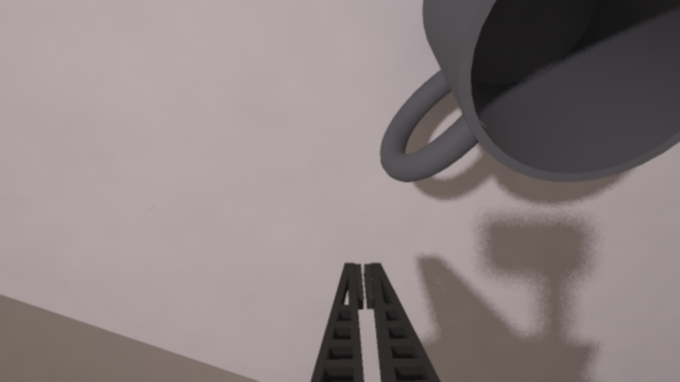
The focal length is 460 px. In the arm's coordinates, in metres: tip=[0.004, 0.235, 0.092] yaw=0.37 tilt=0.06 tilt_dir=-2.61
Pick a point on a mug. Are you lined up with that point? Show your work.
Mug: at (546, 87)
Spot straight below the gripper: (361, 134)
Gap right in the picture ≈ 0.075 m
Gap up in the picture ≈ 0.032 m
Picture right, in the arm's axes = (cos(yaw), sin(yaw)) = (cos(0.37), sin(0.37)) = (0.932, 0.362)
Picture up, in the arm's axes = (-sin(yaw), cos(yaw)) = (-0.362, 0.932)
Move = gap right × picture right + gap up × picture up = 0.075 × (0.932, 0.362) + 0.032 × (-0.362, 0.932) = (0.058, 0.057) m
Goal = tip + move = (0.004, 0.235) + (0.058, 0.057) = (0.062, 0.292) m
Length of the move = √(0.058² + 0.057²) = 0.081 m
Lined up (within 0.02 m)? 0.081 ≥ 0.02, so no
